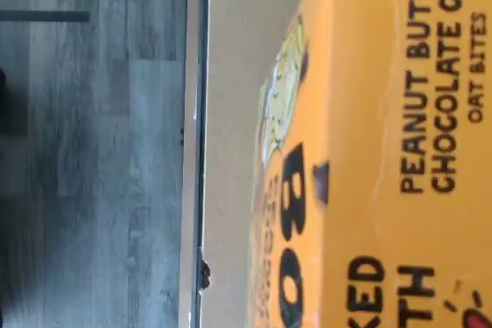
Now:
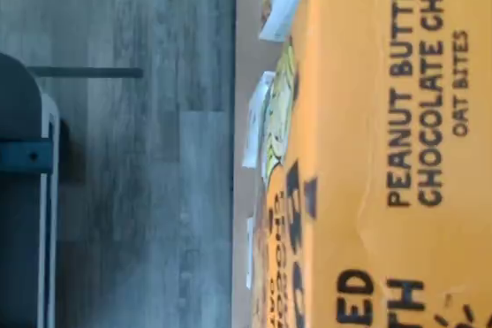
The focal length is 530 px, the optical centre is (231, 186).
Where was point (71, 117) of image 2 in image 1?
[11, 64]
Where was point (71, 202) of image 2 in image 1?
[13, 156]
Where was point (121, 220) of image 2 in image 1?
[66, 175]
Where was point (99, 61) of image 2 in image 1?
[42, 3]
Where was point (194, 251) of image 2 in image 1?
[145, 209]
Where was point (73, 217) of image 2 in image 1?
[15, 171]
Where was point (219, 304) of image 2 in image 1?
[170, 264]
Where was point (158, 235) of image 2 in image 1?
[106, 192]
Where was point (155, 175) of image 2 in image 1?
[102, 128]
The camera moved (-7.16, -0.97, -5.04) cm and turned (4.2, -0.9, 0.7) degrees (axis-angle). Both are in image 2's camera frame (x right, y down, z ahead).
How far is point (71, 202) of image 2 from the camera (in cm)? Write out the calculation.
Same point in image 1: (13, 156)
Lens distortion: small
Corrected for the turn = (13, 156) rotated by (-4.2, 0.9, -0.7) degrees = (23, 198)
Disparity in x = 23 − 71 = -48 px
Pixels from centre = 23 − 231 = -208 px
Depth = (focal length × move right − pixels from centre × move ahead) ÷ disparity = (530 × (-7.16) − (-208) × (-5.04)) ÷ (-48) = (-3794.8 − 1048.32) ÷ (-48) = -4843.12 ÷ (-48) = 100.9 cm
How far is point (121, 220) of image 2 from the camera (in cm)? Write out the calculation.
Same point in image 1: (66, 175)
Lens distortion: small
Corrected for the turn = (66, 175) rotated by (-4.2, 0.9, -0.7) degrees = (75, 216)
Disparity in x = 75 − 121 = -46 px
Pixels from centre = 75 − 231 = -156 px
Depth = (focal length × move right − pixels from centre × move ahead) ÷ disparity = (530 × (-7.16) − (-156) × (-5.04)) ÷ (-46) = (-3794.8 − 786.24) ÷ (-46) = -4581.04 ÷ (-46) = 99.6 cm
